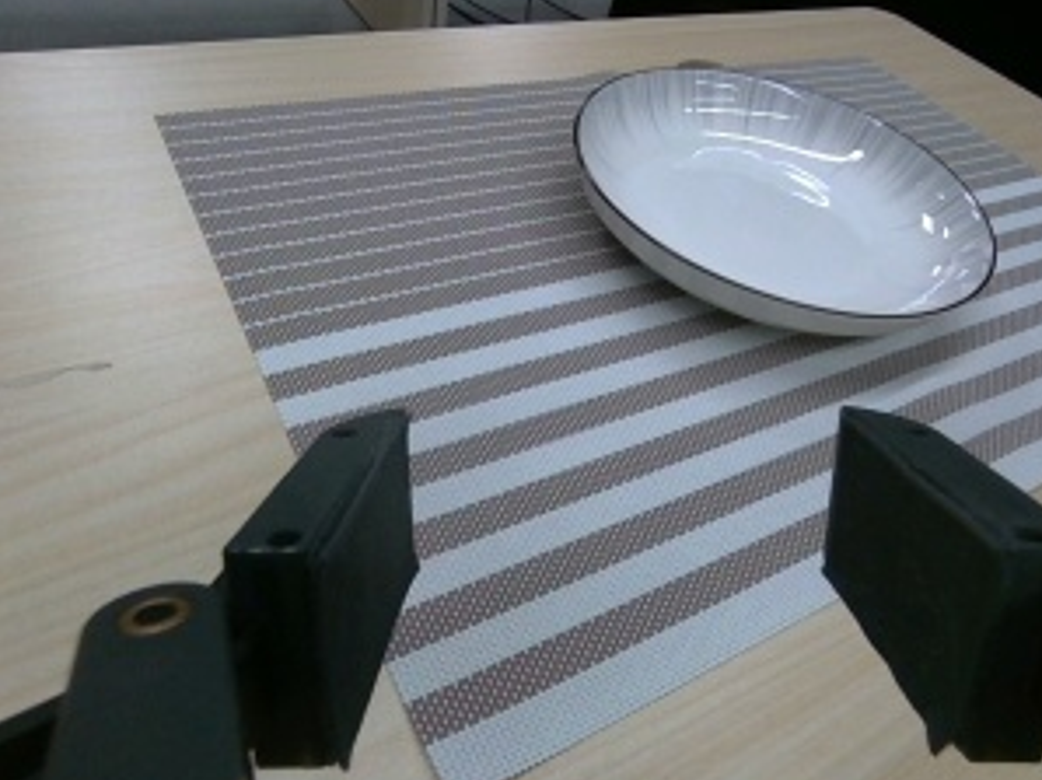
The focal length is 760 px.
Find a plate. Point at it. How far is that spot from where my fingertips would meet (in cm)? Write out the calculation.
Where the fingertips would meet: at (631, 463), depth ~ 11.4 cm
Plate: at (764, 194), depth ~ 35.7 cm
Forward = object depth - fingertip depth = 35.7 - 11.4 = 24.3 cm
Right of the fingertips ~ 8.3 cm
Down from the fingertips ~ -11.1 cm
Total distance = sqrt(forward**2 + right**2 + down**2) = sqrt(24.3**2 + 8.3**2 + (-11.1)**2) = 28.0 cm
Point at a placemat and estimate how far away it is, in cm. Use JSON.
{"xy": [624, 414], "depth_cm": 25.3}
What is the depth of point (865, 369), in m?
0.29
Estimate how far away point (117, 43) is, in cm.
160.8
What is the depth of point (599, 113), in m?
0.33
